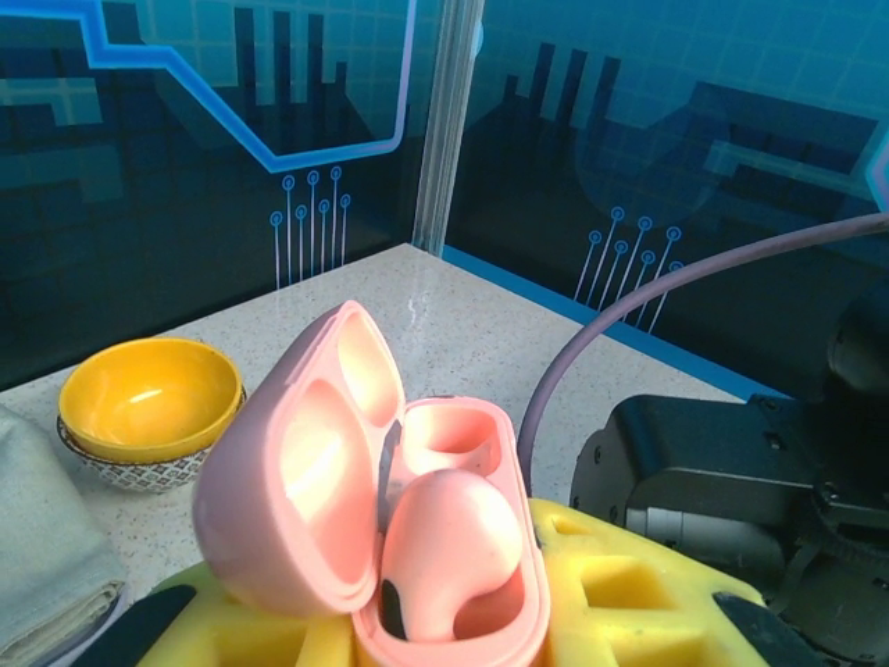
Do you know how wide the seated earbud is?
Answer: Just about 1.4 cm.
Along the viewing direction, how far away is the charging case?
Answer: I'd say 4.8 cm.
How far away from the viewer does the seated earbud sit?
Answer: Roughly 5.3 cm from the viewpoint.
